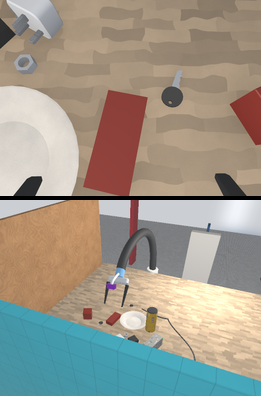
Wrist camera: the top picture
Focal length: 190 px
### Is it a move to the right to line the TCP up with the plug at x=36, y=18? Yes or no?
No.

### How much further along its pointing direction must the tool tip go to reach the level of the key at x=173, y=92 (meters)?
0.106

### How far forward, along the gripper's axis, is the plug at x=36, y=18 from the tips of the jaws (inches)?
5.1

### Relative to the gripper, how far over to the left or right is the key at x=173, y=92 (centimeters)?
4.8 right

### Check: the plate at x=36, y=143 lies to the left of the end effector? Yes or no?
Yes.

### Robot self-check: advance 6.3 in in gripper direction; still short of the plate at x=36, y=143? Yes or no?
No.

